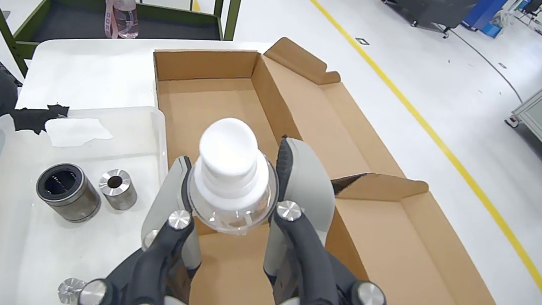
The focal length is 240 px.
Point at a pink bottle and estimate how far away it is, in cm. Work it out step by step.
Position in the image: (120, 21)
Edge pixels: (106, 2), (135, 2)
Size in pixels = 135 − 106 = 29 px
Actual size ≈ 9.4 cm
Distance = focal length × actual size / size in pixels = 240 × 9.4 / 29 = 77.8 cm
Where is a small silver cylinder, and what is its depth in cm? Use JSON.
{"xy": [116, 185], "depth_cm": 31.9}
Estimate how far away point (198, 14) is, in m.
0.960
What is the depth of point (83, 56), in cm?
50.0
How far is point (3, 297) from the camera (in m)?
0.253
